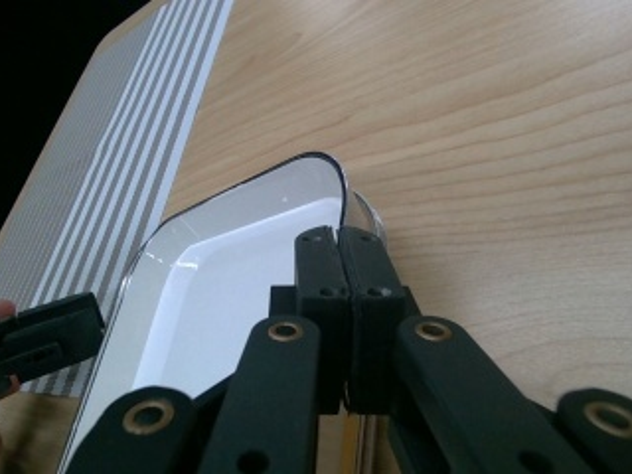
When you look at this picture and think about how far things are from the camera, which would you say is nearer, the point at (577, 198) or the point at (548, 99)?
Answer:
the point at (577, 198)
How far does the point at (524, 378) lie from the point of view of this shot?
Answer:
about 12.6 cm
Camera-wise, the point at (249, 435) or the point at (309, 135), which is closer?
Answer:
the point at (249, 435)
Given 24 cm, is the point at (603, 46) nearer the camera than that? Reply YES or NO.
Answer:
YES
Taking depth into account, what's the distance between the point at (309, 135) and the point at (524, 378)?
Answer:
about 15.8 cm
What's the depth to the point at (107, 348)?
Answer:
about 20.9 cm
